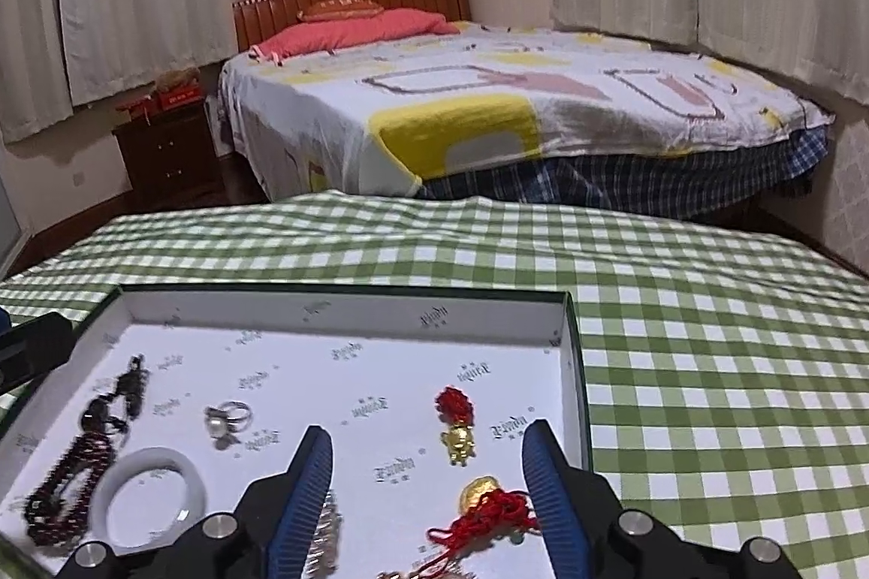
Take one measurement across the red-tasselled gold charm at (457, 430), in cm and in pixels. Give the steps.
True size ~ 3.9 cm
Endpoints: (451, 386), (462, 465)
Size in the image = sqrt((462 - 451)**2 + (465 - 386)**2) = 80 px
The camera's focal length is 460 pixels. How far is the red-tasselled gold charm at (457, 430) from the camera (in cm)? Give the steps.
Depth = focal length * true size / size in the image = 460 * 3.9 / 80 = 22.4 cm
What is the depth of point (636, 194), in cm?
68.9
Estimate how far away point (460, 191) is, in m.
0.54
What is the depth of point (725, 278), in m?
0.30
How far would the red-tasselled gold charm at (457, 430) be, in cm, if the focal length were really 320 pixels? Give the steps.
Depth = focal length * true size / size in the image = 320 * 3.9 / 80 = 15.6 cm
